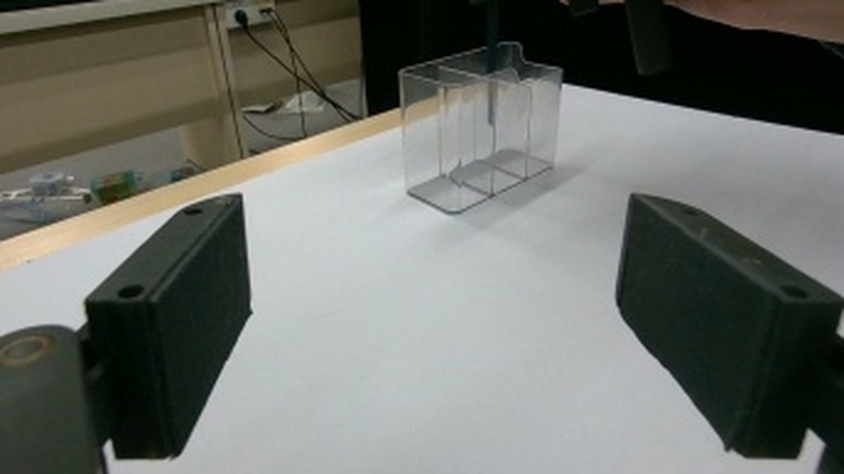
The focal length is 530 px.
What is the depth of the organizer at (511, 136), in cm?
44.6
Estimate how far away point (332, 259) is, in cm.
35.7
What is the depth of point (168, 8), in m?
1.403
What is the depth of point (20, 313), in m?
0.320
